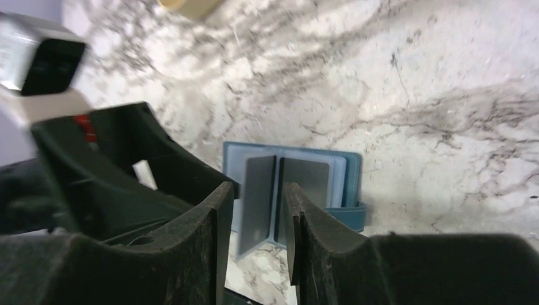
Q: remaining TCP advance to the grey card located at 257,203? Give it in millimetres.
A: 48 mm
